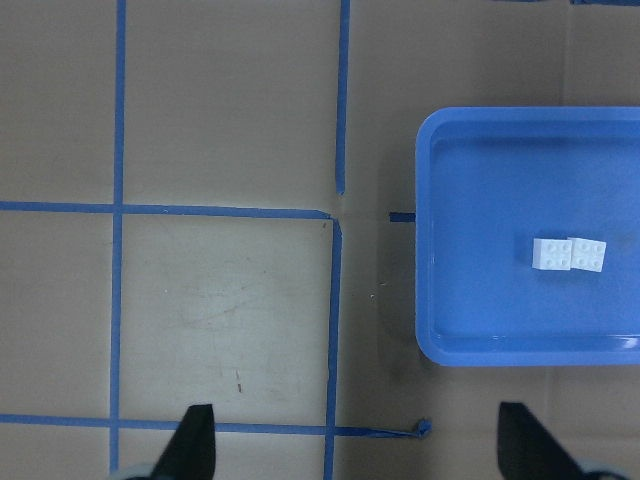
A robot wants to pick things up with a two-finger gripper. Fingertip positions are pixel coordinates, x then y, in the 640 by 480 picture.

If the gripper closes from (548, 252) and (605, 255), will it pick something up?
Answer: No

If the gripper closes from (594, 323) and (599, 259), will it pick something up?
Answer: No

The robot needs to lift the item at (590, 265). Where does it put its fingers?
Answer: [[563, 277], [567, 228]]

